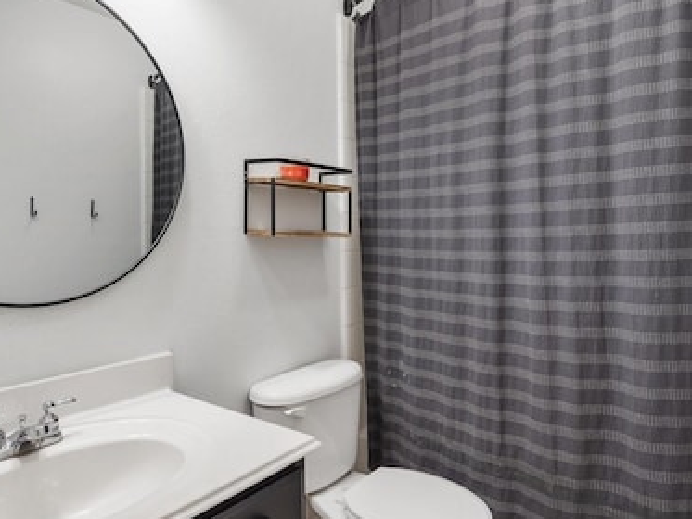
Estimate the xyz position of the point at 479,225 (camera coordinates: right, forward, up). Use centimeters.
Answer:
(42, 156, 12)

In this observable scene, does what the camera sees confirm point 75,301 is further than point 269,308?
No

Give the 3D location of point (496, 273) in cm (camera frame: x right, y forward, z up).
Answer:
(47, 154, -4)

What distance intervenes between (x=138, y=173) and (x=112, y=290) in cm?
31

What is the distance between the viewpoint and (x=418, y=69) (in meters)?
1.68

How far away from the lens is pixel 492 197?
153 centimetres

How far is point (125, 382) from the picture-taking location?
3.70 feet

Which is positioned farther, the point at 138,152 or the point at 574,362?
the point at 574,362

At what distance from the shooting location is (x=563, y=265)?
1419 millimetres

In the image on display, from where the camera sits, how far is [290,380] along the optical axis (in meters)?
1.52

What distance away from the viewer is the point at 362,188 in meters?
1.88

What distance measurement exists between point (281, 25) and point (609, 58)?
3.31ft

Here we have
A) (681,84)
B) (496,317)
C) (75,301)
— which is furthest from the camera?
(496,317)

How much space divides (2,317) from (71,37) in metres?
0.66

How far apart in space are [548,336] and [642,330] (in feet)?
0.77

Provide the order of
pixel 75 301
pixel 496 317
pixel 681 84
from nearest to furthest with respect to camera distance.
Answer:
1. pixel 75 301
2. pixel 681 84
3. pixel 496 317

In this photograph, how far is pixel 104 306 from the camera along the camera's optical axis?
43.8 inches

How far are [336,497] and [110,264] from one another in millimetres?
1009

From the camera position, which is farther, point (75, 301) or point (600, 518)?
point (600, 518)

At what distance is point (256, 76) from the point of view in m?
1.48

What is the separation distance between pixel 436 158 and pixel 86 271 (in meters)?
1.17

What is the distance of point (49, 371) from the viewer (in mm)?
1016

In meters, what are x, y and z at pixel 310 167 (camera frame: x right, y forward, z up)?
(-0.13, 1.62, 0.32)
